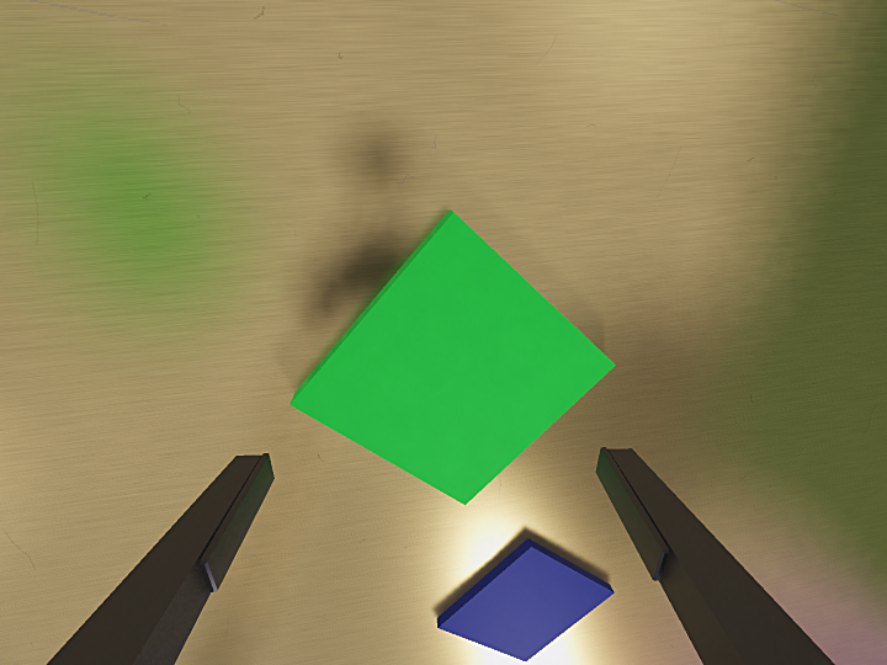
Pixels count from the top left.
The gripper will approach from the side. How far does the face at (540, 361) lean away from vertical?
90 deg
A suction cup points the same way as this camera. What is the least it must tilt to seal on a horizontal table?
25 deg
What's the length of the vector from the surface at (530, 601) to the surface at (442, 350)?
18.5cm
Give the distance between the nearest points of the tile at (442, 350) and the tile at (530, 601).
5.7cm
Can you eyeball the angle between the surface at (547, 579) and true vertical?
90 deg
